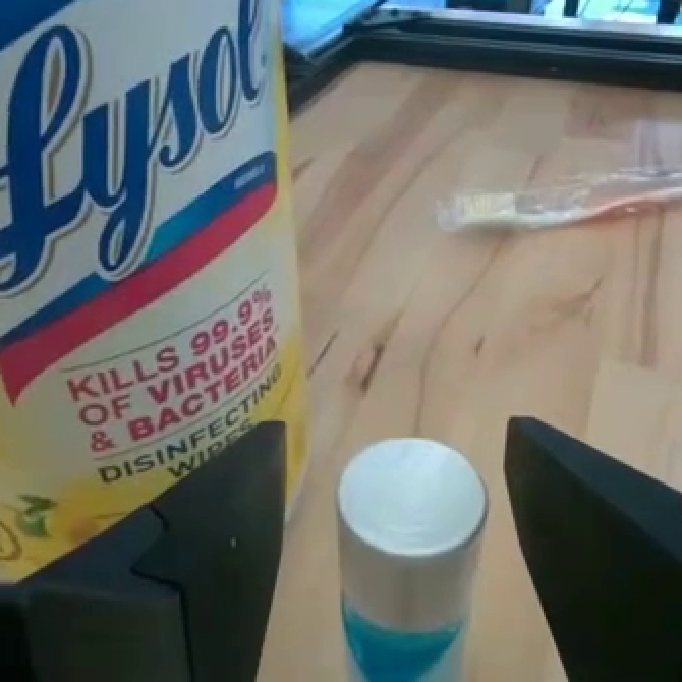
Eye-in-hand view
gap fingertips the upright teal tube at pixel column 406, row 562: 2.4 centimetres
